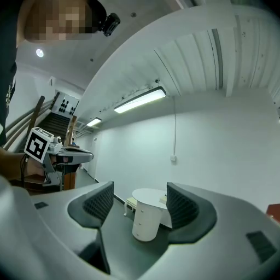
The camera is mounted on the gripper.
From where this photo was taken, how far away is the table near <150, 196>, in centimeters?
approximately 104.3 centimeters
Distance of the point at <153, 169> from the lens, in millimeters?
approximately 1551 millimeters
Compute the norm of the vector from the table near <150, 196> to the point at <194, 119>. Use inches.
approximately 56.9 inches
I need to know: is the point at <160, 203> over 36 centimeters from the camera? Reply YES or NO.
YES
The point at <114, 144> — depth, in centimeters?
approximately 263.3 centimeters
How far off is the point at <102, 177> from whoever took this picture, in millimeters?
approximately 2600 millimeters
